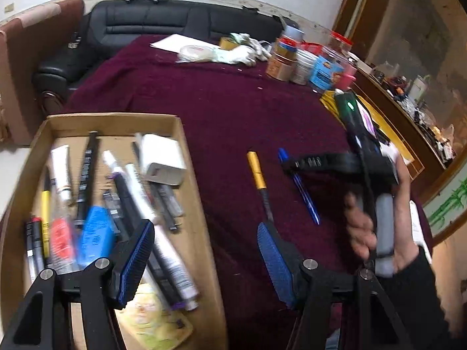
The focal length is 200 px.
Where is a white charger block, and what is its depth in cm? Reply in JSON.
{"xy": [160, 154], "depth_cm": 22.7}
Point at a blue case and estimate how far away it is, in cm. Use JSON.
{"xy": [95, 245], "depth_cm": 16.0}
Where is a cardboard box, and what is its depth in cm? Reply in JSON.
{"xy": [209, 311], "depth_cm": 14.8}
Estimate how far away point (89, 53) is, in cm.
112.5
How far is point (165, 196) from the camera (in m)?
0.228
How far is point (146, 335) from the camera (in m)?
0.122
